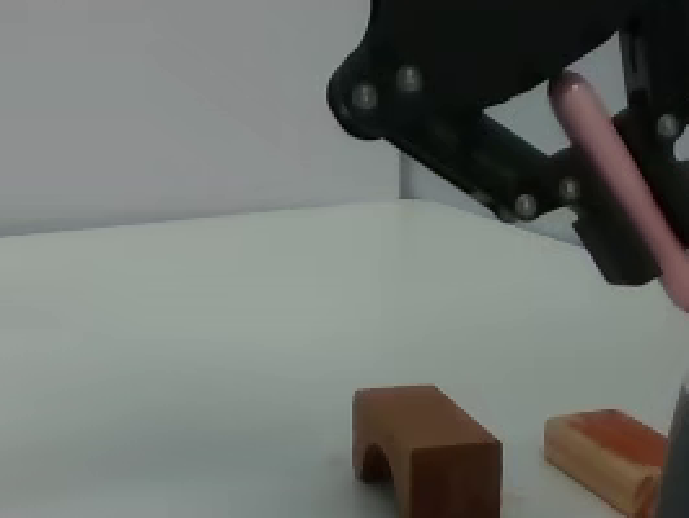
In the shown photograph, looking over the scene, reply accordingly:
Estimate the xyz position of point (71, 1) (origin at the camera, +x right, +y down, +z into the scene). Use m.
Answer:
(-0.157, -0.148, 0.905)

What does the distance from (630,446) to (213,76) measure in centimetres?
50.4

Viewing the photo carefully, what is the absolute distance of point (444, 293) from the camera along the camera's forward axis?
2.579ft

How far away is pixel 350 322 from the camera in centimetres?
72.8

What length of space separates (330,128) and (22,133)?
198mm

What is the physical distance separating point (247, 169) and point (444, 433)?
1.690 ft

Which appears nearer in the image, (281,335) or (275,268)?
(281,335)

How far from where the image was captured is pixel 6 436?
56.7 cm

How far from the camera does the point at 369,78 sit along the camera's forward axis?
34.2 centimetres

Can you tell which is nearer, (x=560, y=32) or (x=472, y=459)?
(x=560, y=32)

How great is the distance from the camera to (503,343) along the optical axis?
697 mm

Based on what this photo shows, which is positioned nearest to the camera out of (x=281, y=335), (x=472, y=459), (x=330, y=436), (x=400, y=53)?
(x=400, y=53)

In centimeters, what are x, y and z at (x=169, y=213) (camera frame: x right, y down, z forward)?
(-10.7, -2.8, 95.9)

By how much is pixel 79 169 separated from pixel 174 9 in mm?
111

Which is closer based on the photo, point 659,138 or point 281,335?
point 659,138

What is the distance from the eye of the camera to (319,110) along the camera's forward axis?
98.9 centimetres

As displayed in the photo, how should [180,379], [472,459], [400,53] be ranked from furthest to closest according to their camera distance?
[180,379] > [472,459] > [400,53]

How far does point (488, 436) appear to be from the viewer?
479 millimetres

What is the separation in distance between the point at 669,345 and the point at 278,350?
0.569 feet

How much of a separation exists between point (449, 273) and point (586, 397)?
218 mm

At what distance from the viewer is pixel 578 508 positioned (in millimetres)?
506

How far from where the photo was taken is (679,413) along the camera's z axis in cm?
34.2

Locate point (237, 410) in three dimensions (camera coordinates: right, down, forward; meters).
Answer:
(-0.041, 0.058, 0.601)
